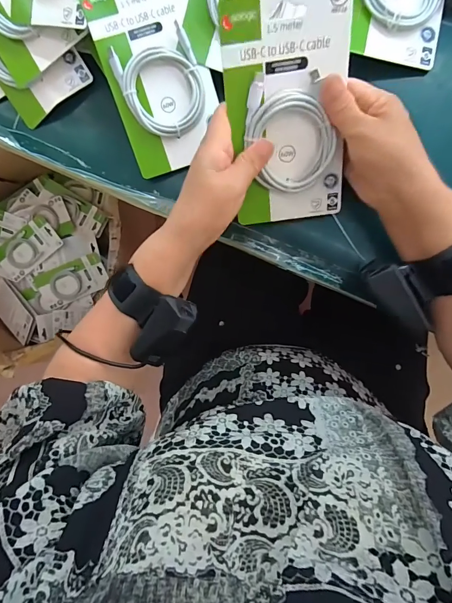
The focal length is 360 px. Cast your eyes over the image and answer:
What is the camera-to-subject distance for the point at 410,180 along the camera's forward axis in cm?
27.1

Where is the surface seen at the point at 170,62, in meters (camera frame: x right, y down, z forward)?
(-0.056, -0.241, 0.344)

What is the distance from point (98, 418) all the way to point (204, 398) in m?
0.133

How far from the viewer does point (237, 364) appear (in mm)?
451

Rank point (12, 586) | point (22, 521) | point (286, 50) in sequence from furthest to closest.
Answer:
point (286, 50)
point (22, 521)
point (12, 586)

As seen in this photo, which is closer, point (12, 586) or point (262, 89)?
point (12, 586)

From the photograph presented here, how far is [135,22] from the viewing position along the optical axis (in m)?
0.330

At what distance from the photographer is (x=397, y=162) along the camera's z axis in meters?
0.270

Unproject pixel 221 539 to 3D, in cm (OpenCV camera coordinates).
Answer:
(-0.3, 13.4, 21.2)

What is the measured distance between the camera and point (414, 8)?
0.330 m

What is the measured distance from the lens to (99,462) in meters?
0.285

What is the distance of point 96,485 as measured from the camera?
0.248 metres

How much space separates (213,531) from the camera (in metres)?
0.214

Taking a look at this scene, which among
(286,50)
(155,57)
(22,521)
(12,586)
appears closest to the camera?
(12,586)

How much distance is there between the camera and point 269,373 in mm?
423

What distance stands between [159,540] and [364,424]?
0.167m

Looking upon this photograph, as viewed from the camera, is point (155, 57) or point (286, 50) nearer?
point (286, 50)

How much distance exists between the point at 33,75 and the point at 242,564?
0.487 m

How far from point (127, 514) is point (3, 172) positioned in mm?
922

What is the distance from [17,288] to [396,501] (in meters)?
1.025

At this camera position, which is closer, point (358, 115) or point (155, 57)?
point (358, 115)

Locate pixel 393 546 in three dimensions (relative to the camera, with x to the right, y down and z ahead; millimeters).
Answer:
(88, 128, 201)

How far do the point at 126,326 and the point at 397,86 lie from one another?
36.8 centimetres
